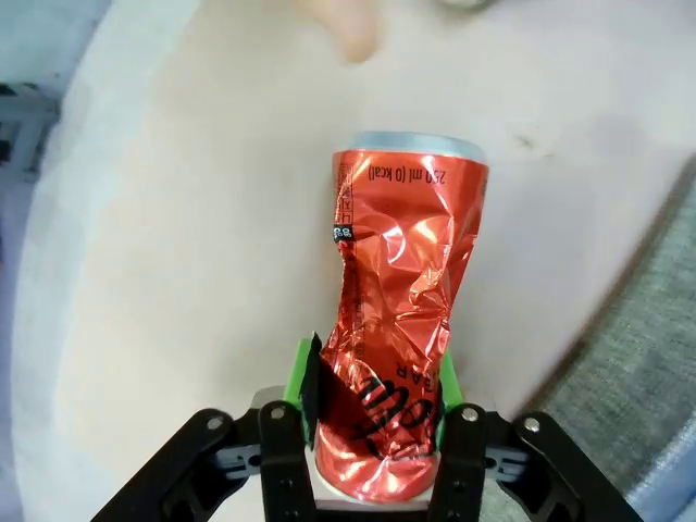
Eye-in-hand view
How far off is the point at (647,250) from whoever took this picture? No need to be exact. -> 0.15 meters
Can you tell how far the point at (535,53) is from the camera? No need to be exact. -> 0.14 meters
Tell me the distance from the viewpoint to the point at (613,144). No need to be exact. -> 0.15 meters
Please determine how far apart the point at (268,375) and the point at (285,365) are. No need to be exact. -> 0.01 meters
Is the point at (268,375) less than 0.1 meters out from the lens? -> No
